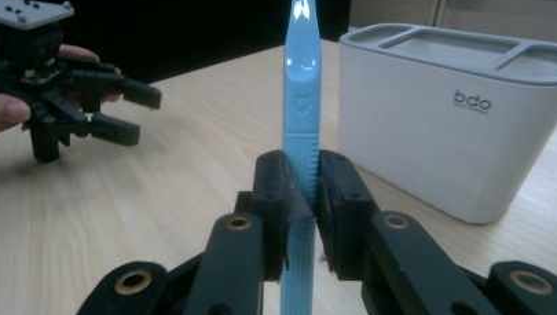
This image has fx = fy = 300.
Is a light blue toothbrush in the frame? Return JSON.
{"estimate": true}
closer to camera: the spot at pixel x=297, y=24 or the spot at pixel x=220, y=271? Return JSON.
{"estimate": "spot at pixel x=220, y=271"}
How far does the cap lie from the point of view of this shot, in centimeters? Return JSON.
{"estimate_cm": null}
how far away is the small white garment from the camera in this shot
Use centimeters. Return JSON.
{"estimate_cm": null}
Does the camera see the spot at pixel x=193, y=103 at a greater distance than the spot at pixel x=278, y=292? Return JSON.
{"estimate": true}
